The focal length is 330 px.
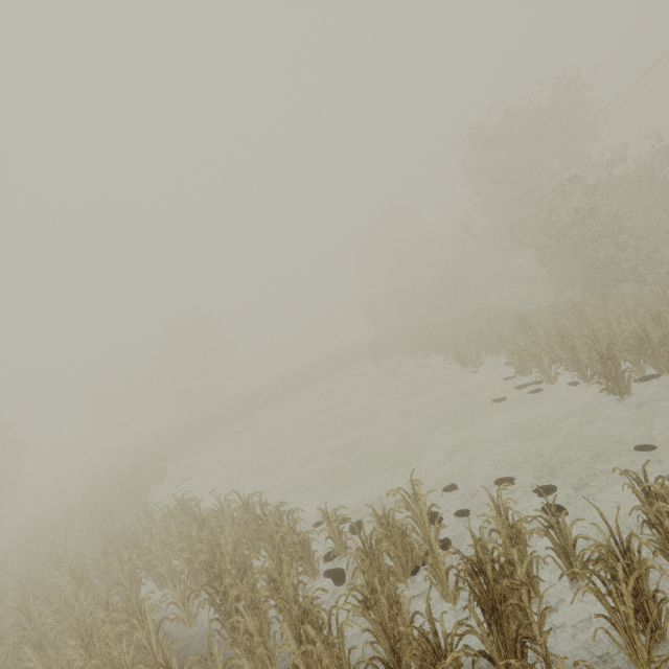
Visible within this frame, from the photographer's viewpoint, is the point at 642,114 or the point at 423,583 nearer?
the point at 423,583

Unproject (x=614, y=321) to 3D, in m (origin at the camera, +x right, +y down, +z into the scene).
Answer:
(9.63, -0.45, 11.52)

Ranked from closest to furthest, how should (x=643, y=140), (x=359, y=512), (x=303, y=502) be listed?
(x=359, y=512) → (x=303, y=502) → (x=643, y=140)

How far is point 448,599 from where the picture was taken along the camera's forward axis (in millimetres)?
5633

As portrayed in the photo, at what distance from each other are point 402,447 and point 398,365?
12.5 meters

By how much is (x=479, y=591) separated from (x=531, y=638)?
86cm

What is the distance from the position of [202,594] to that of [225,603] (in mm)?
3476

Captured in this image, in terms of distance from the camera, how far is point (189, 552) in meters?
8.47

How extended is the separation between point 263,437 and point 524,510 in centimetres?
1813

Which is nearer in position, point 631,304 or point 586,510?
point 586,510

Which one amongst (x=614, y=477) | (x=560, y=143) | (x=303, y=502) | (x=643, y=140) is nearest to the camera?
(x=614, y=477)

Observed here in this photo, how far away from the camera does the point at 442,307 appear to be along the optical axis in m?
31.9

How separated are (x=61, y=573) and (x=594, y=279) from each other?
2402 centimetres

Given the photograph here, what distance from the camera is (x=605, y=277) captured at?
16.5m

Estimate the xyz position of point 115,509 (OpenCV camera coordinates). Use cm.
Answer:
(-1033, 826, 1577)

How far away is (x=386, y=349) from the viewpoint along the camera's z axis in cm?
2892

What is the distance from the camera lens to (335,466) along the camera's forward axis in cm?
1413

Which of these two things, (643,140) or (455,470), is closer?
(455,470)
